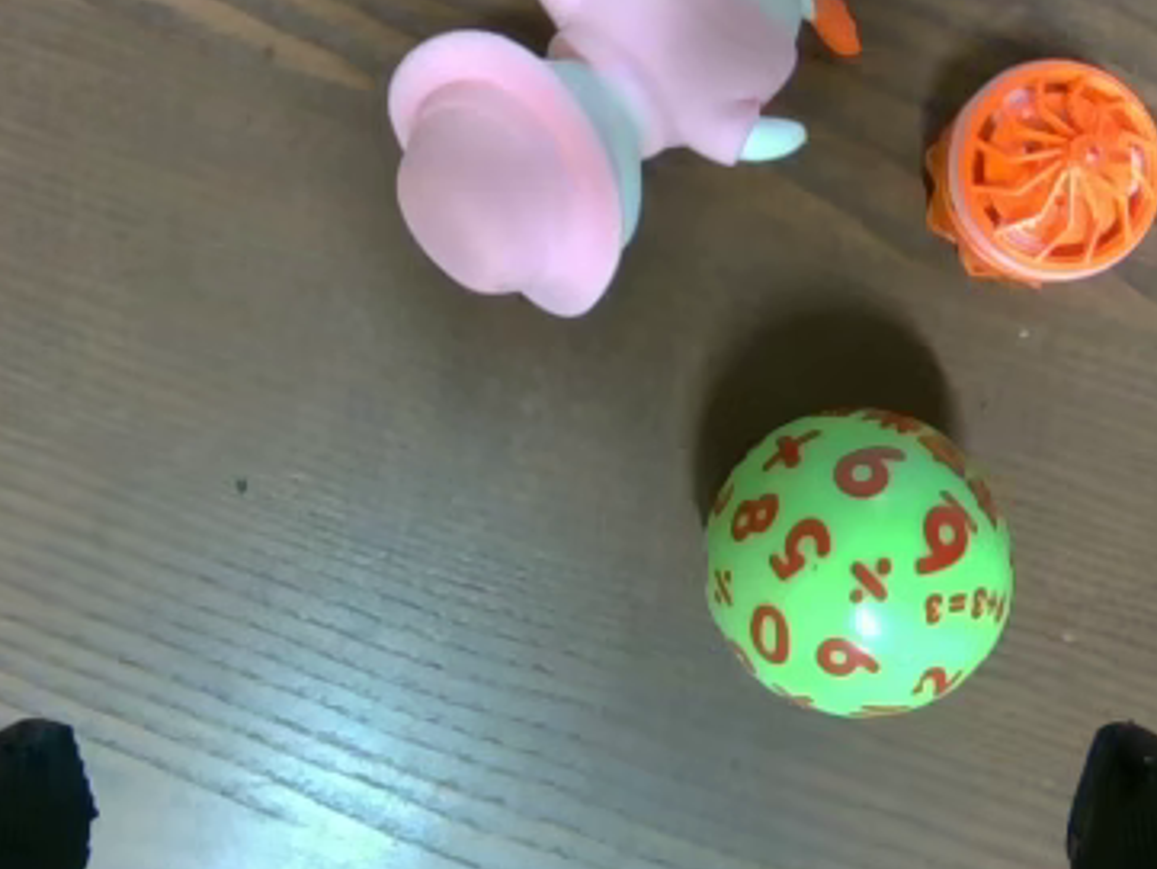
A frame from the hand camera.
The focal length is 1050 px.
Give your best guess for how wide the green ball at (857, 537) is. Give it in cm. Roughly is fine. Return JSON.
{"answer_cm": 6}

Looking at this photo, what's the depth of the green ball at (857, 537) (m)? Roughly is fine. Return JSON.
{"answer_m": 0.20}

